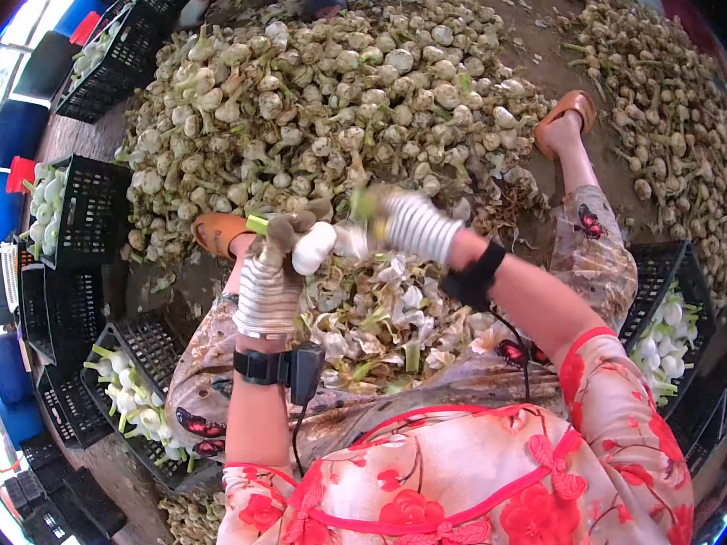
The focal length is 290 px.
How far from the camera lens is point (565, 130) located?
0.476 metres

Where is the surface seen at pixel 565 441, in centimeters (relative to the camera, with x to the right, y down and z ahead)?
(15.0, 12.2, 14.4)

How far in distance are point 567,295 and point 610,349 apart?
0.074 meters

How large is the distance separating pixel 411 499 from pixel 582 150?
68.1cm

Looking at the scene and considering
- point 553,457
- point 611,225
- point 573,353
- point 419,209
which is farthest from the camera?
point 611,225

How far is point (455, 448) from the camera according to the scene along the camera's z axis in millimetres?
190

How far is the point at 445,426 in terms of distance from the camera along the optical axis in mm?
219

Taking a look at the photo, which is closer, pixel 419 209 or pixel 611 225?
pixel 419 209

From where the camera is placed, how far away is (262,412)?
0.271 meters

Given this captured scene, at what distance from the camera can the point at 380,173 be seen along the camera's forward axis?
0.616 meters

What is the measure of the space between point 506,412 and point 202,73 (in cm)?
68.8

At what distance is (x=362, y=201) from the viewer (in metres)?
0.352

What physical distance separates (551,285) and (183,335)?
2.684 ft

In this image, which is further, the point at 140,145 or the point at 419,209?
the point at 140,145

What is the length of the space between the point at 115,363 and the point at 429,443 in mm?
695

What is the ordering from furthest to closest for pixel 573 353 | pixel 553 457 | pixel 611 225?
pixel 611 225 → pixel 573 353 → pixel 553 457

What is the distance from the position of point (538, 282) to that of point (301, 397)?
0.278 metres

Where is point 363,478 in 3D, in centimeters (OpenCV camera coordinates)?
(0.0, 16.7, 18.9)

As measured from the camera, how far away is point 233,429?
0.868 ft

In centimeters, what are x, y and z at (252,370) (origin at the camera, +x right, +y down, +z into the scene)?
(-11.8, 10.3, 27.4)

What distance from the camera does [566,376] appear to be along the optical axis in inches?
8.62

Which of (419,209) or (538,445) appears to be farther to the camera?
(419,209)

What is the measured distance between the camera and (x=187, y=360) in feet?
1.269
